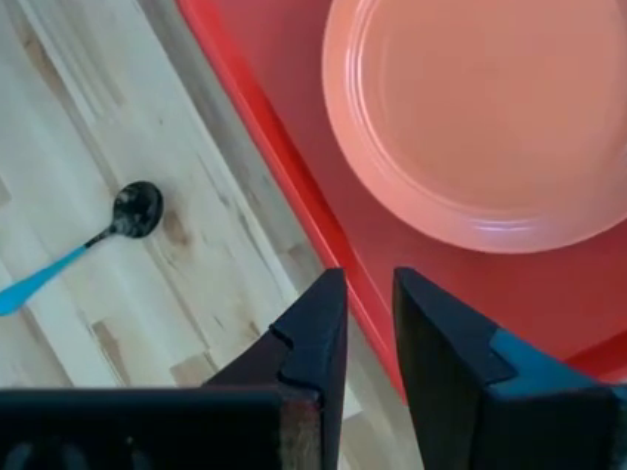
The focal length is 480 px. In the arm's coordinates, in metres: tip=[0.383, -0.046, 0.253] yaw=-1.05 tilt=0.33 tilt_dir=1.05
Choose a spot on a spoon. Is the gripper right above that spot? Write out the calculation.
Spoon: at (139, 203)
Going straight down, the gripper lands at: (400, 208)
Gap right in the picture: about -0.200 m
Gap up in the picture: about -0.001 m
Picture right, in the arm's axes = (cos(yaw), sin(yaw)) = (cos(-1.05), sin(-1.05)) = (0.498, -0.867)
Picture up, in the arm's axes = (-sin(yaw), cos(yaw)) = (0.867, 0.498)
Move = gap right * picture right + gap up * picture up = -0.200 * (0.498, -0.867) + (-0.001) * (0.867, 0.498) = (-0.100, 0.173) m
Target = tip + move = (0.383, -0.046) + (-0.100, 0.173) = (0.283, 0.127) m
Distance to move = sqrt((-0.100)^2 + 0.173^2) = 0.200 m
Lined up (within 0.02 m)? 0.200 >= 0.02, so no
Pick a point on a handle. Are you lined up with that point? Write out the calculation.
Handle: at (9, 300)
Going straight down, the gripper lands at: (400, 208)
Gap right in the picture: about -0.338 m
Gap up in the picture: about -0.089 m
Picture right, in the arm's axes = (cos(yaw), sin(yaw)) = (cos(-1.05), sin(-1.05)) = (0.498, -0.867)
Picture up, in the arm's axes = (-sin(yaw), cos(yaw)) = (0.867, 0.498)
Move = gap right * picture right + gap up * picture up = -0.338 * (0.498, -0.867) + (-0.089) * (0.867, 0.498) = (-0.245, 0.249) m
Target = tip + move = (0.383, -0.046) + (-0.245, 0.249) = (0.138, 0.203) m
Distance to move = sqrt((-0.245)^2 + 0.249^2) = 0.349 m
Lined up (within 0.02 m)? 0.349 >= 0.02, so no
